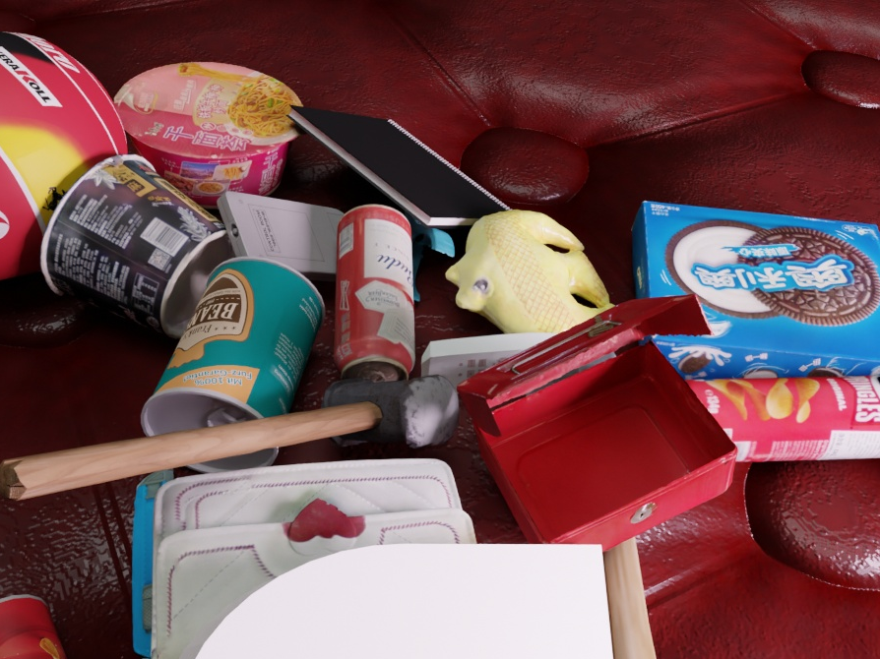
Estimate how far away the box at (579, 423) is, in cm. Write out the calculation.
Endpoints: (478, 443), (708, 331)
True size ≈ 17.9 cm
Apparent size = √((708 - 478)² + (443 - 331)²) = 256 px
Focal length ≈ 900 px
Distance = focal length · true size / apparent size = 900 · 17.9 / 256 = 62.9 cm
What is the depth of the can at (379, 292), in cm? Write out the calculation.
Endpoints: (375, 204), (374, 380)
True size ≈ 15.1 cm
Apparent size = √((375 - 374)² + (380 - 204)²) = 176 px
Distance = focal length · true size / apparent size = 900 · 15.1 / 176 = 77.2 cm
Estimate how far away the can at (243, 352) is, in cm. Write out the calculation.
Endpoints: (292, 269), (191, 468)
True size ≈ 17.5 cm
Apparent size = √((292 - 191)² + (468 - 269)²) = 223 px
Distance = focal length · true size / apparent size = 900 · 17.5 / 223 = 70.6 cm
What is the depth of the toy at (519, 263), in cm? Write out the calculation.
Endpoints: (445, 277), (600, 277)
True size ≈ 14.1 cm
Apparent size = 600 - 445 = 155 px
Distance = focal length · true size / apparent size = 900 · 14.1 / 155 = 81.9 cm
